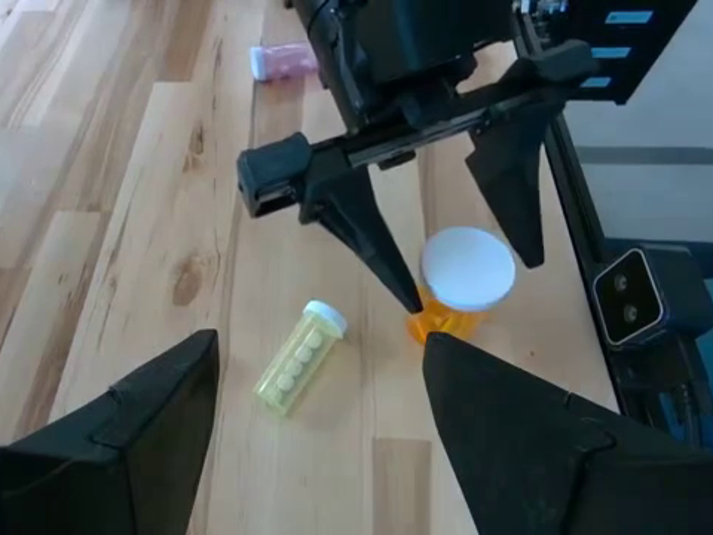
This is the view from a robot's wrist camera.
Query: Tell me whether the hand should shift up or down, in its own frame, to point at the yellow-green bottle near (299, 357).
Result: Down.
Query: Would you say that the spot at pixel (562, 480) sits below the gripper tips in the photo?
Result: Yes.
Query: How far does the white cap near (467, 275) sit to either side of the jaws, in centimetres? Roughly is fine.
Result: 8 cm right.
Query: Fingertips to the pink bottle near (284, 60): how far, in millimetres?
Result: Around 352 mm.
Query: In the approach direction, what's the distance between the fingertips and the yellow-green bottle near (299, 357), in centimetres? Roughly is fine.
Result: Around 15 cm.
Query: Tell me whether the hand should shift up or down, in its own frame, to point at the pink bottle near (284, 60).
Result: Up.
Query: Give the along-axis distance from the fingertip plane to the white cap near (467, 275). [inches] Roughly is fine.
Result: Around 5 in.
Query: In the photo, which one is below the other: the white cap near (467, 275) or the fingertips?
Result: The fingertips.
